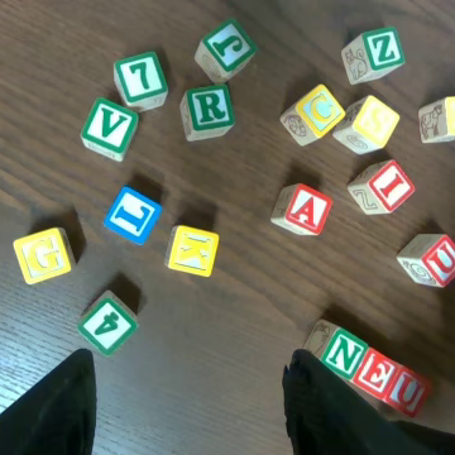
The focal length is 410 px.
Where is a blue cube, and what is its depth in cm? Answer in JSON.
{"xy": [135, 212], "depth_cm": 27.4}
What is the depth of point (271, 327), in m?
0.319
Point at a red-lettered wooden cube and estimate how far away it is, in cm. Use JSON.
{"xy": [410, 389], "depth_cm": 30.4}
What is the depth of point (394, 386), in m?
0.303
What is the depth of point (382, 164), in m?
0.309
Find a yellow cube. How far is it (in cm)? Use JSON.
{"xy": [42, 248], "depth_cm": 26.4}
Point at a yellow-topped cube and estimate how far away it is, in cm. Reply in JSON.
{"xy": [363, 132], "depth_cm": 30.1}
